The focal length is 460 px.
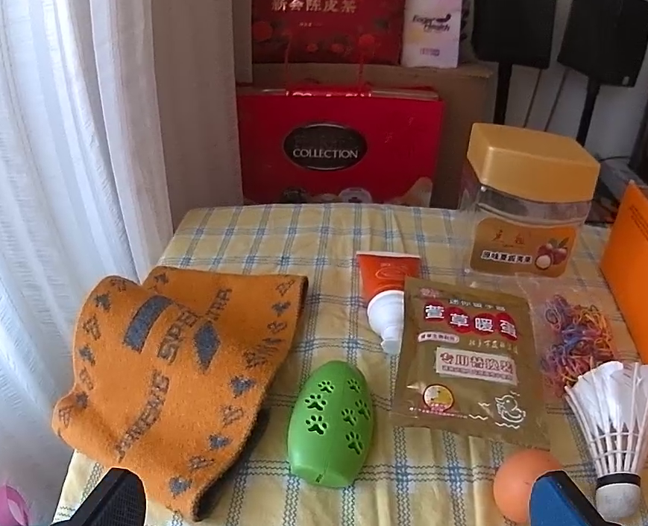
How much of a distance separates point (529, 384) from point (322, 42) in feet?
1.91

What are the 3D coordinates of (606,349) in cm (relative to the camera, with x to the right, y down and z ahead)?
(20.1, 5.4, 28.0)

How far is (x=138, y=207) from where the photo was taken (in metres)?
0.39

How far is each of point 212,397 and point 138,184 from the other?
8.88 inches

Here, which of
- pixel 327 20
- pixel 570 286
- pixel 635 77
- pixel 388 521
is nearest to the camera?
pixel 388 521

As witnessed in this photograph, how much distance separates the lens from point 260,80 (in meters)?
0.67

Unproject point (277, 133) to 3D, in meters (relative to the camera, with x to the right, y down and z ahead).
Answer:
(-0.065, -0.186, 0.640)

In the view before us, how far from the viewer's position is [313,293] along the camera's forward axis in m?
0.35

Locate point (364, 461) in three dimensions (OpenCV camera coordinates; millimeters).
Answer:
(21, 103, 224)

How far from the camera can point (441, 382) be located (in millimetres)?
238

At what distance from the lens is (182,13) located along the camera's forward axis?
428 mm

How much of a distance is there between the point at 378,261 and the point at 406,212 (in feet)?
0.38

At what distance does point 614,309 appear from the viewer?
342 mm

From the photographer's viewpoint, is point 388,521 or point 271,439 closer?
point 388,521

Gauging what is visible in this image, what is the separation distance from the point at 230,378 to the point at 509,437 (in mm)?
150

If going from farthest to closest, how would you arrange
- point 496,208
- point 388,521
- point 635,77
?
point 635,77 → point 496,208 → point 388,521

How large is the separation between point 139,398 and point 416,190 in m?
0.54

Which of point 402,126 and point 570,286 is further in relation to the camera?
point 402,126

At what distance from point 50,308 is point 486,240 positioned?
0.39 metres

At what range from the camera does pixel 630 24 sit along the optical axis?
70.0 cm

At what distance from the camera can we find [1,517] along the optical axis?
340mm

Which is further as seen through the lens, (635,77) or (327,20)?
(635,77)

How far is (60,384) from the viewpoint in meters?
0.45
